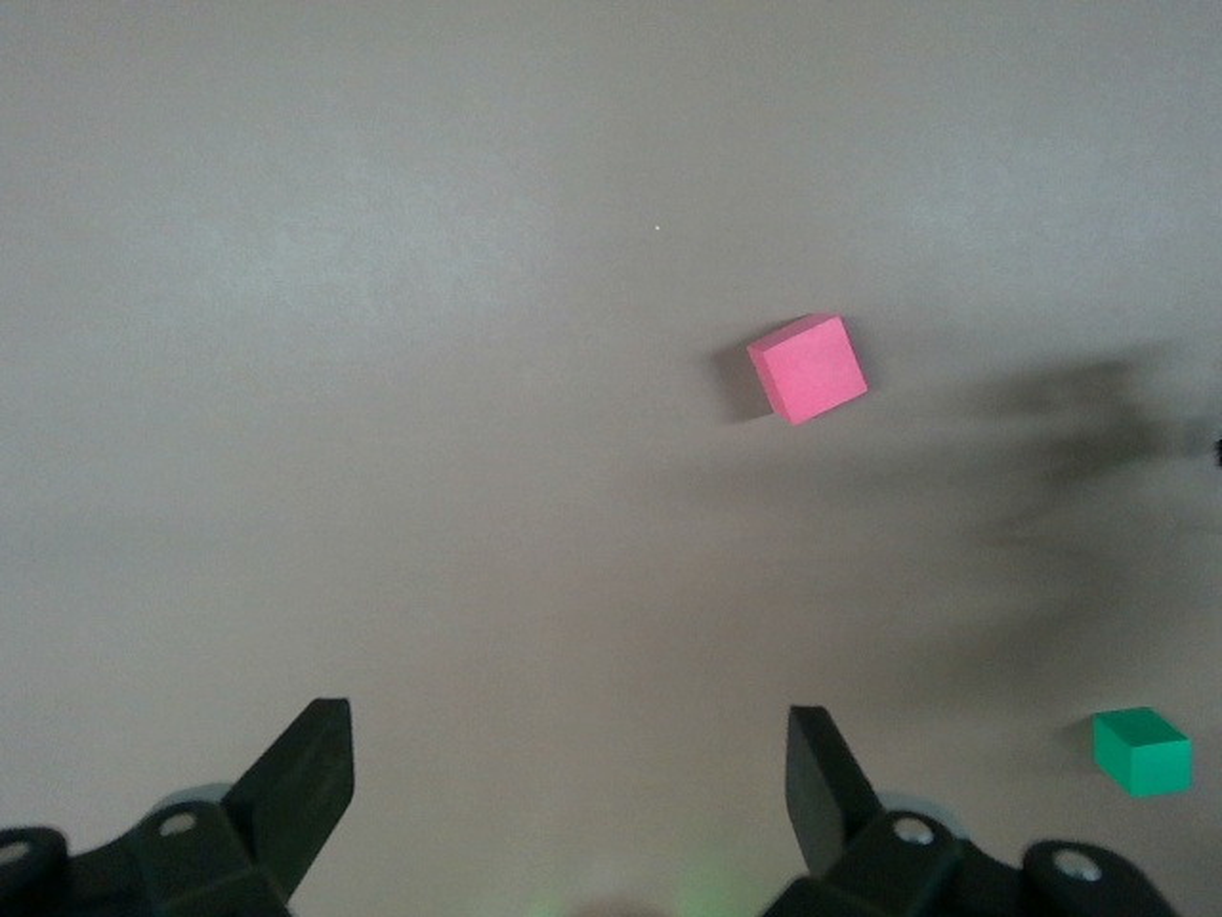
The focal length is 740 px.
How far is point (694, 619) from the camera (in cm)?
63.1
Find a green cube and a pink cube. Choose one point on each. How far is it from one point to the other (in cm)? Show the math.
Green cube: at (1142, 749), depth ≈ 60.9 cm
Pink cube: at (804, 362), depth ≈ 52.4 cm
Offset across the image ≈ 43.4 cm
Depth offset = 60.9 − 52.4 = 8.5 cm
Total distance = √(offset across the image² + depth offset²) = √(43.4² + 8.5²) = 44.2 cm
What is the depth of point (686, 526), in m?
0.611
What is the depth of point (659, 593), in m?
0.625
